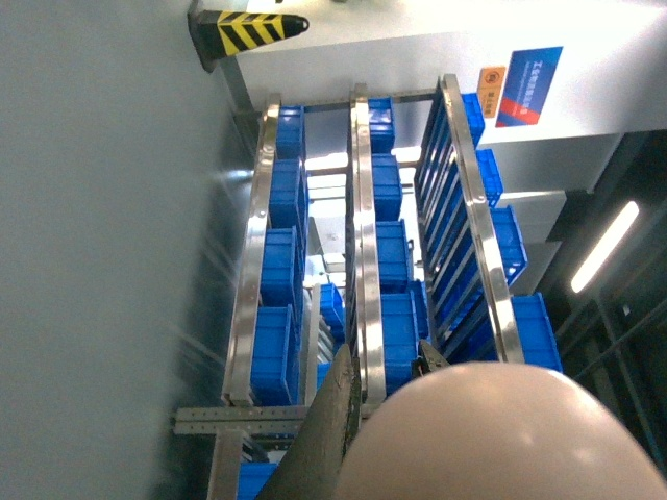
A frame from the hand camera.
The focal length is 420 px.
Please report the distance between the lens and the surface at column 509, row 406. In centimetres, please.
about 7.1 centimetres
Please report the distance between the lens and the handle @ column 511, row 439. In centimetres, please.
about 6.7 centimetres
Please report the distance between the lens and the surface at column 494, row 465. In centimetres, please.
about 6.4 centimetres
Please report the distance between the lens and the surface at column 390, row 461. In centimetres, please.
about 6.9 centimetres
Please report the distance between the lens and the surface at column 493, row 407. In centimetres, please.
about 7.1 centimetres
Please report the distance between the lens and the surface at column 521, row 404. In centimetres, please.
about 7.0 centimetres
